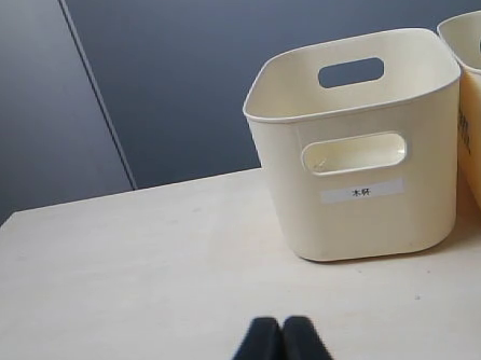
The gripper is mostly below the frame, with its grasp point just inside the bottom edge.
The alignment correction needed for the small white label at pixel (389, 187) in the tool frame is 97 mm right and 64 mm down.
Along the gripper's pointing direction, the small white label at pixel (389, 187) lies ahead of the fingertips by 333 mm.
